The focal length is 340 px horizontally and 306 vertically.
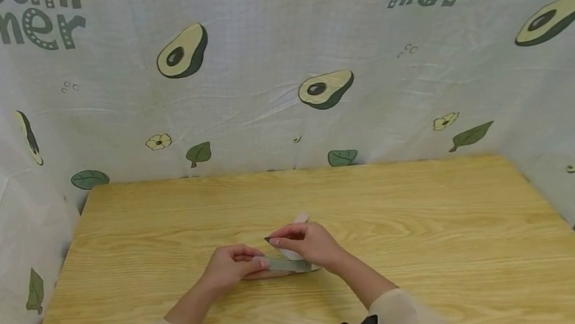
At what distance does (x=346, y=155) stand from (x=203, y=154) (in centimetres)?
33.5

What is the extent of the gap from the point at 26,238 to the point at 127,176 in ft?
0.974

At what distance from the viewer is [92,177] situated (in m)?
0.747

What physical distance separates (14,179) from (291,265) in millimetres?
499

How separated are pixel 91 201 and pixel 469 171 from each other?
35.18 inches

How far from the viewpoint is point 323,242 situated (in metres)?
0.544

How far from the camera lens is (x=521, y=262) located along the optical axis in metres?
0.699

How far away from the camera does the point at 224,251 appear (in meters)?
0.558

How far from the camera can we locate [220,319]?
0.572 metres

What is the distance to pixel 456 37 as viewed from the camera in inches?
24.43

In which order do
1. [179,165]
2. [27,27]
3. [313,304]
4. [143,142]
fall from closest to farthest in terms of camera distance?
[27,27] < [313,304] < [143,142] < [179,165]

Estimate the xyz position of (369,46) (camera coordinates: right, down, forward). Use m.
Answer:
(0.126, -0.204, 0.580)

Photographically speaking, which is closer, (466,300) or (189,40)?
(189,40)

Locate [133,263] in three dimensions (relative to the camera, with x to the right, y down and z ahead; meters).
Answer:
(-0.311, 0.228, 0.638)

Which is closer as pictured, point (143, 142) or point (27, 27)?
point (27, 27)

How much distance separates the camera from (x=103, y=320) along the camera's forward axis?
1.796 feet

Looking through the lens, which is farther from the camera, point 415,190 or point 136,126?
point 415,190

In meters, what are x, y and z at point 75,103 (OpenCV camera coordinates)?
(-0.393, -0.123, 0.571)

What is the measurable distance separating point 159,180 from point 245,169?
22.4cm

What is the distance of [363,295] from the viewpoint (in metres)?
0.501

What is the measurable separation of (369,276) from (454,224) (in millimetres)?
342

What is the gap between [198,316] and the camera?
0.461 meters

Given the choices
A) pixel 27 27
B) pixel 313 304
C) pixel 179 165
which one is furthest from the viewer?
pixel 179 165
